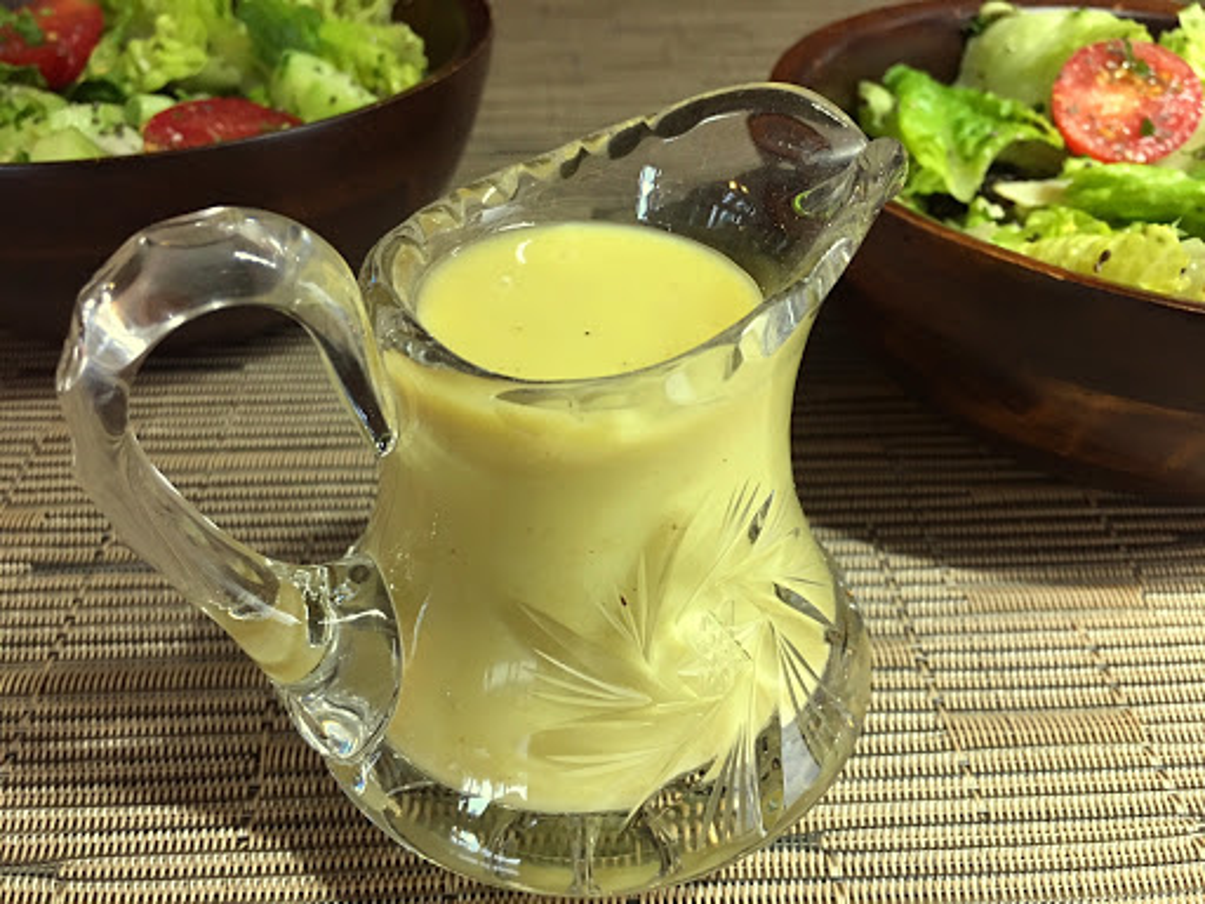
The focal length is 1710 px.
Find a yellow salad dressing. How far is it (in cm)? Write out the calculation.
Pixel: (594, 526)
Edge pixels: (594, 224), (594, 808)
Size in the image = 808 − 224 = 584 px
True size ≈ 8.9 cm
Depth = focal length × true size ÷ size in the image = 1710 × 8.9 ÷ 584 = 26.1 cm
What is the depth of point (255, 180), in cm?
34.8
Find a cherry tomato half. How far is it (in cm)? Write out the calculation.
Pixel: (212, 123)
Edge pixels: (142, 130), (295, 116)
Size in the image = √((295 − 142)² + (130 − 116)²) = 154 px
True size ≈ 3.5 cm
Depth = focal length × true size ÷ size in the image = 1710 × 3.5 ÷ 154 = 38.9 cm
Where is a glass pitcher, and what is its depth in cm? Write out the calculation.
Pixel: (537, 516)
Edge pixels: (445, 198), (643, 883)
Size in the image = √((643 − 445)² + (883 − 198)²) = 713 px
True size ≈ 10.9 cm
Depth = focal length × true size ÷ size in the image = 1710 × 10.9 ÷ 713 = 26.1 cm
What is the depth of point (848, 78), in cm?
40.9
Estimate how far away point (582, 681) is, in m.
0.26
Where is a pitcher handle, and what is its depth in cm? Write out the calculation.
Pixel: (128, 476)
Edge pixels: (189, 217), (321, 745)
Size in the image = √((321 − 189)² + (745 − 217)²) = 544 px
True size ≈ 7.4 cm
Depth = focal length × true size ÷ size in the image = 1710 × 7.4 ÷ 544 = 23.3 cm
